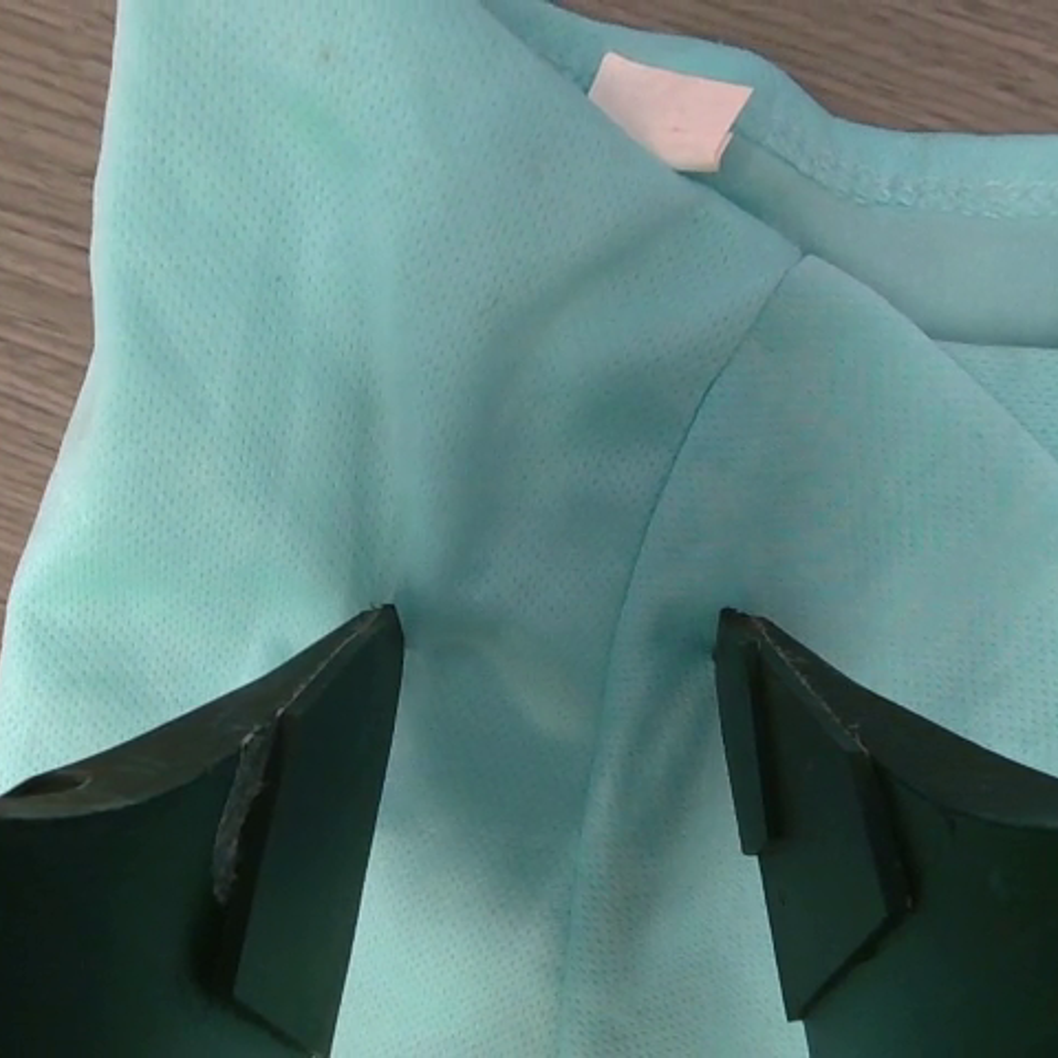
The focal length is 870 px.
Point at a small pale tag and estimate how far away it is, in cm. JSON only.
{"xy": [671, 111], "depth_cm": 13.8}
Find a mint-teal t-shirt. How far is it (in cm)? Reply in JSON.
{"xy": [527, 441], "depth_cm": 14.3}
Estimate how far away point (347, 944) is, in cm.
11.7
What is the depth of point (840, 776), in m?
0.087
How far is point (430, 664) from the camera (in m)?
0.151
